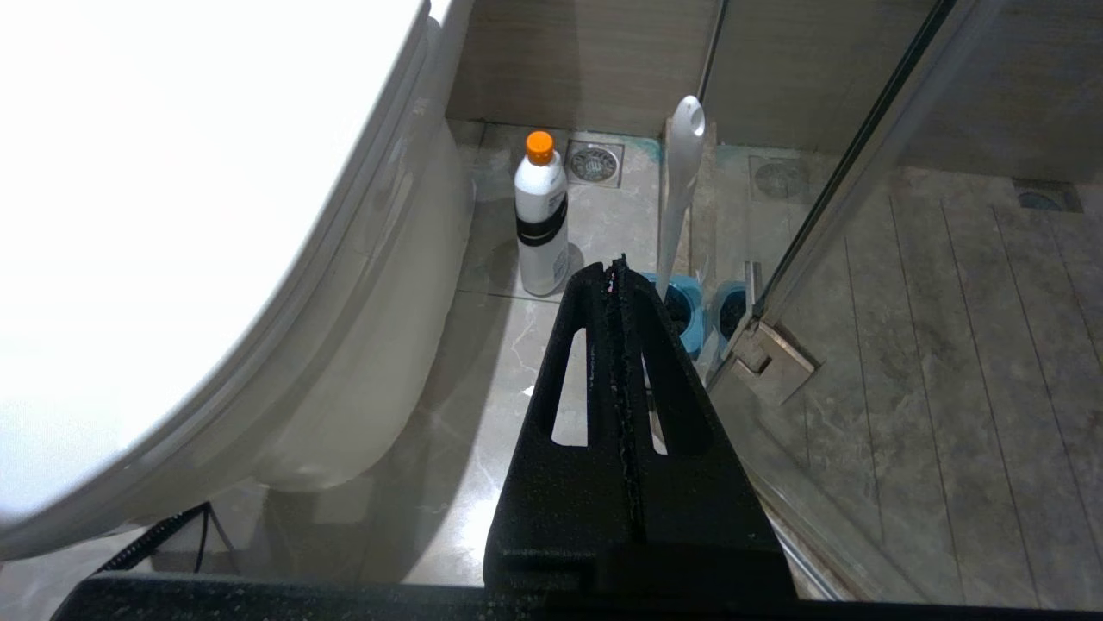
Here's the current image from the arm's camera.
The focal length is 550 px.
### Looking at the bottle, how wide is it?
~6.6 cm

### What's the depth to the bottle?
~64.3 cm

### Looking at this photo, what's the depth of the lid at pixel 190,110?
~39.6 cm

